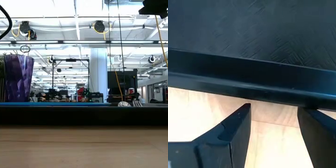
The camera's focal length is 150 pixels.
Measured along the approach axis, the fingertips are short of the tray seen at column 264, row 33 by 0.026 m.
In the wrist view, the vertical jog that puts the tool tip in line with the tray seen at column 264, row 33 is 0.054 m up.
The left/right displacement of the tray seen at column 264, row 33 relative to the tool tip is 0.007 m left.
